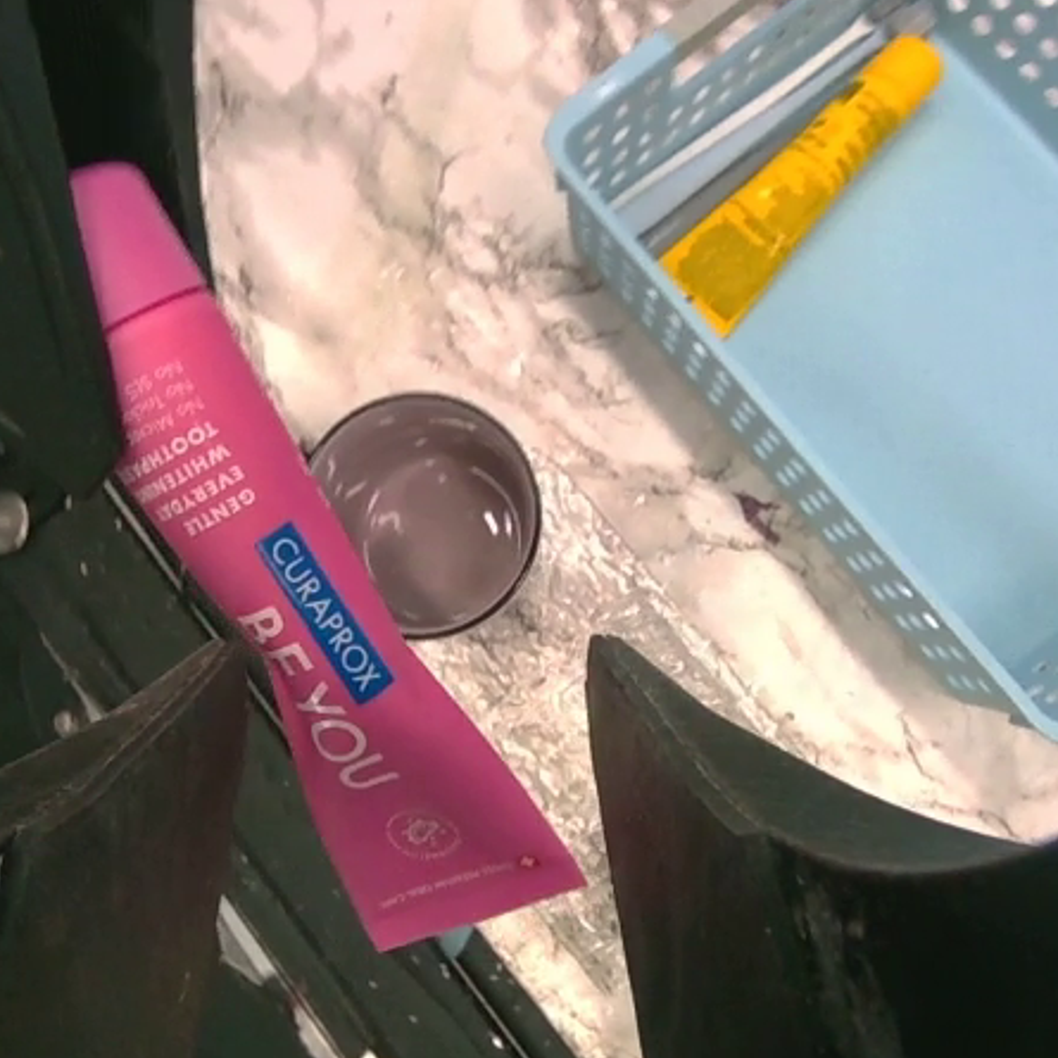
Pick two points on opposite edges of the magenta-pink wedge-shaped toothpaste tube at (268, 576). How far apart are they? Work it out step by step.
Actual size: about 12.8 cm
Edges: (97, 305), (485, 918)
Apparent size = sqrt((485 - 97)^2 + (918 - 305)^2) = 725 px
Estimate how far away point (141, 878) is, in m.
0.096
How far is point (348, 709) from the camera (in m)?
0.154
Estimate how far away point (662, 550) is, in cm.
41.1
